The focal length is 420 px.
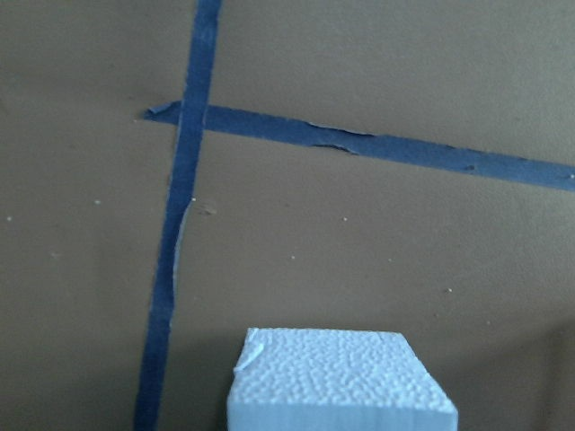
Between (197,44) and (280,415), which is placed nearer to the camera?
(280,415)

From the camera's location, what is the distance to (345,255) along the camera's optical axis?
0.167m

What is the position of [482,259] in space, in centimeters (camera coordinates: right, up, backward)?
(7.8, -1.9, -16.9)

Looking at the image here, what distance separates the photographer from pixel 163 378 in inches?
6.63

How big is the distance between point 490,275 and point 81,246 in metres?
0.165

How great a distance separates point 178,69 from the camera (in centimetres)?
16.2

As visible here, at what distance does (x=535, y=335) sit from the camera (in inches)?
6.72

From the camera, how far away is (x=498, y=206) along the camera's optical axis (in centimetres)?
16.8

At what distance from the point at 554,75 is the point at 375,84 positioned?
72 millimetres

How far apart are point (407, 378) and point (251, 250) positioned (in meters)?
0.073

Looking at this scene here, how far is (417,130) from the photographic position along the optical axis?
6.51 inches

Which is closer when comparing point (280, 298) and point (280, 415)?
point (280, 415)

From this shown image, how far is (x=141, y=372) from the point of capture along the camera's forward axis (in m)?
0.168

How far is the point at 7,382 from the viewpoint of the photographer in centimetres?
16.7

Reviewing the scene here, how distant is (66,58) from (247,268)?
0.108 m

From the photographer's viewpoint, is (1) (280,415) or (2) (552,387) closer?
(1) (280,415)

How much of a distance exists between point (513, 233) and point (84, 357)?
18.0 centimetres

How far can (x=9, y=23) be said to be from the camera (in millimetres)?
160

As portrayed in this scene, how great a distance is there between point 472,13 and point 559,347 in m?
0.140

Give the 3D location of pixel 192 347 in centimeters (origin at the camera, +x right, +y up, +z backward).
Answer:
(-3.9, -5.4, -16.8)

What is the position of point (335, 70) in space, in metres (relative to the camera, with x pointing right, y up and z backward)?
(0.018, 0.057, -0.164)
